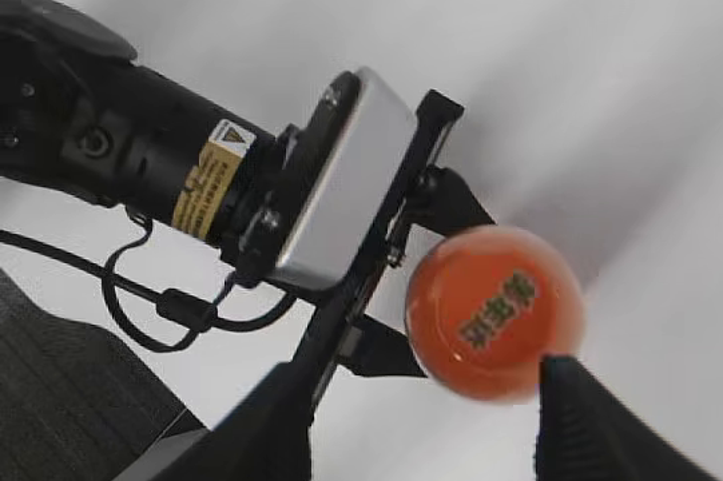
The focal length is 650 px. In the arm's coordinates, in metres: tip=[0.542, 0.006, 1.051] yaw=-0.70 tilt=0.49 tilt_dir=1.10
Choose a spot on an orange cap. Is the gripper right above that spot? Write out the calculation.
Orange cap: pixel (495, 298)
Where the gripper would land: (448, 370)
Offset right in the picture ≈ 0.014 m
Offset up in the picture ≈ 0.021 m
Picture right, in the arm's axes = (cos(yaw), sin(yaw)) = (cos(-0.70), sin(-0.70)) = (0.765, -0.644)
Picture up, in the arm's axes = (-sin(yaw), cos(yaw)) = (0.644, 0.765)
Move = offset right × picture right + offset up × picture up = 0.014 × (0.765, -0.644) + 0.021 × (0.644, 0.765) = (0.024, 0.007) m
Goal = tip + move = (0.542, 0.006) + (0.024, 0.007) = (0.566, 0.013) m
Distance to move = √(0.024² + 0.007²) = 0.025 m
Lined up (within 0.02 m)? 0.025 ≥ 0.02, so no
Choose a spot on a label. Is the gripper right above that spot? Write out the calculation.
Label: pixel (206, 185)
Where the gripper would land: (448, 370)
Offset right in the picture ≈ -0.100 m
Offset up in the picture ≈ 0.067 m
Picture right, in the arm's axes = (cos(yaw), sin(yaw)) = (cos(-0.70), sin(-0.70)) = (0.765, -0.644)
Picture up, in the arm's axes = (-sin(yaw), cos(yaw)) = (0.644, 0.765)
Move = offset right × picture right + offset up × picture up = -0.100 × (0.765, -0.644) + 0.067 × (0.644, 0.765) = (-0.033, 0.116) m
Goal = tip + move = (0.542, 0.006) + (-0.033, 0.116) = (0.509, 0.122) m
Distance to move = √((-0.033)² + 0.116²) = 0.121 m
Lined up (within 0.02 m)? 0.121 ≥ 0.02, so no
